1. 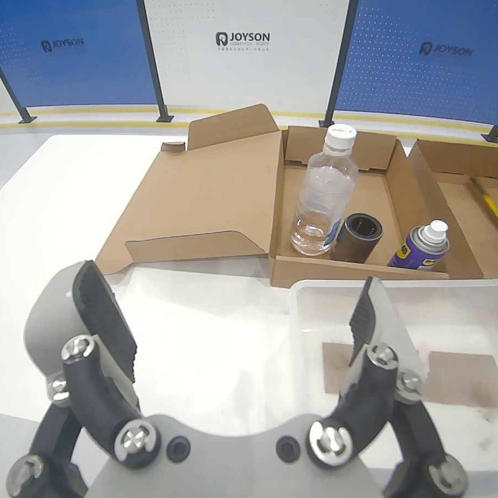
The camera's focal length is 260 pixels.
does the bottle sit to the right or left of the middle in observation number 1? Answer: right
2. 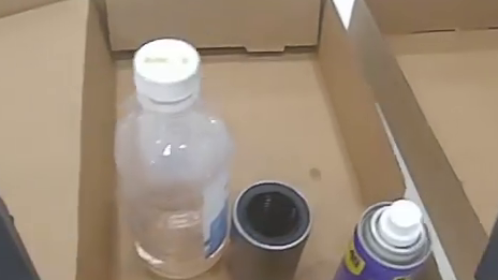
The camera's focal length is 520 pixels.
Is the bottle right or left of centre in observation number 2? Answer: left
